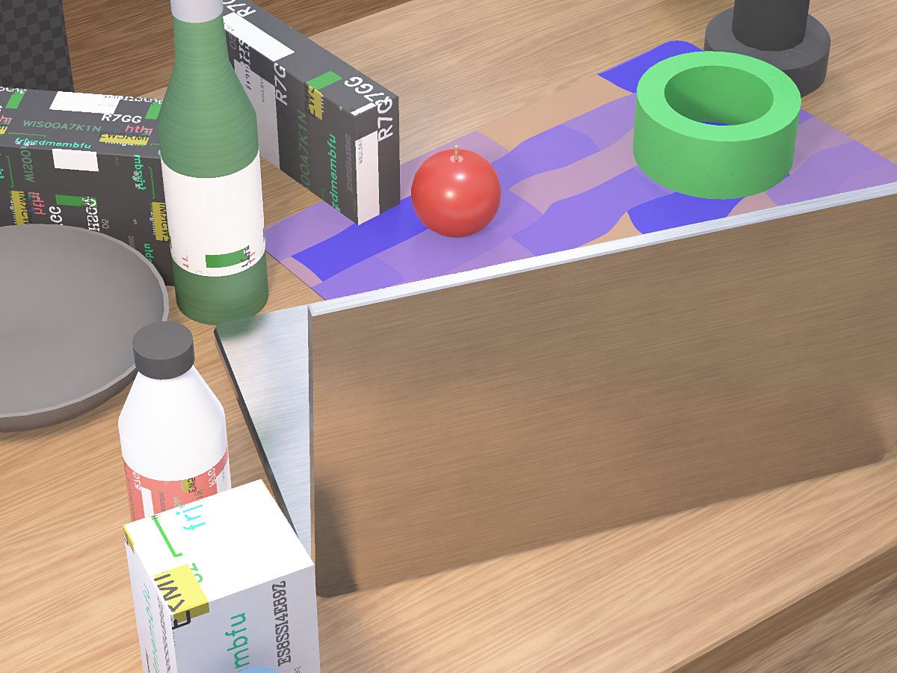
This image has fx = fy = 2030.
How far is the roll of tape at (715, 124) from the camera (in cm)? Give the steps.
Physical span ≈ 11.1 cm
Endpoints: (636, 115), (796, 135)
Span in the image = √((796 − 636)² + (135 − 115)²) = 161 px
Depth = focal length × physical span / span in the image = 2030 × 11.1 / 161 = 140.0 cm
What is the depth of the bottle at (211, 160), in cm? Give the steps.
Physical span ≈ 5.9 cm
Endpoints: (161, 165), (258, 157)
Span in the image = √((258 − 161)² + (165 − 157)²) = 97 px
Depth = focal length × physical span / span in the image = 2030 × 5.9 / 97 = 123.5 cm
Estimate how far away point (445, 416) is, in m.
1.035
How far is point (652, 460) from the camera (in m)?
1.121
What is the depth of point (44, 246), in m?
1.304
